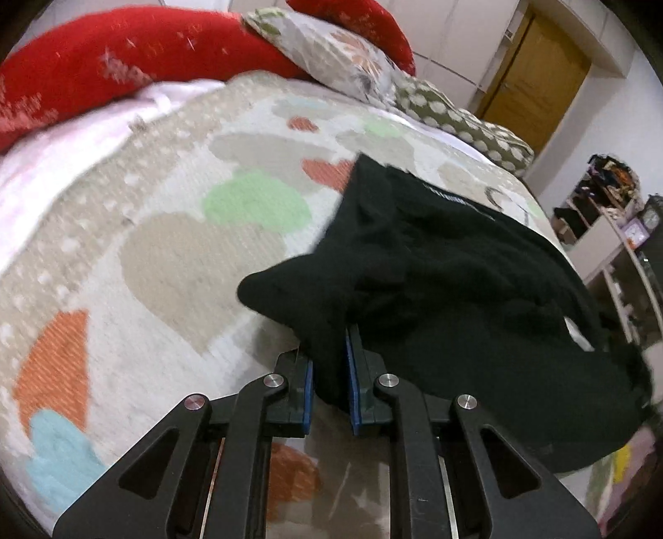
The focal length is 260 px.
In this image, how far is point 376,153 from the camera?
0.331 metres

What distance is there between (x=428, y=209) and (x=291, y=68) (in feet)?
1.674

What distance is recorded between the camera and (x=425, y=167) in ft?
1.156

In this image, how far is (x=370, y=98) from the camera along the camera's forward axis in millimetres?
490

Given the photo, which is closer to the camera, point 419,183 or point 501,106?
point 419,183

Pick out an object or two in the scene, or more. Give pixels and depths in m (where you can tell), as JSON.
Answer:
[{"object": "wooden door", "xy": [535, 78]}, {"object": "spotted bolster", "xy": [460, 124], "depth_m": 0.508}, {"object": "floral pillow", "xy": [331, 57], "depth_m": 0.426}, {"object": "long red pillow", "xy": [103, 70]}, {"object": "pants", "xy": [456, 290], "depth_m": 0.181}, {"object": "quilted bed cover", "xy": [165, 257], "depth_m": 0.153}]

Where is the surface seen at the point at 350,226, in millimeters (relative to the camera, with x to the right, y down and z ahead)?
(15, -35, 209)

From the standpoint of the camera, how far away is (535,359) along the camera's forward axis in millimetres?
162

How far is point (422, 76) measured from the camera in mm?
1459

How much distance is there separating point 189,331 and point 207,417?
0.274ft

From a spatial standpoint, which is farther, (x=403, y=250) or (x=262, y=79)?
(x=262, y=79)

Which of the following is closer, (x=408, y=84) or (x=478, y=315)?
(x=478, y=315)

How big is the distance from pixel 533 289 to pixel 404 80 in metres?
0.633

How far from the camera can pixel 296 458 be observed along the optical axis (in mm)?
104

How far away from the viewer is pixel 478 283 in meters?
0.185

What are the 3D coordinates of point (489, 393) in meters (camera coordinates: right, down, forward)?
(0.112, 0.087, 0.140)

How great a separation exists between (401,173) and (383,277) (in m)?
0.189

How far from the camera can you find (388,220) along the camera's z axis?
216mm
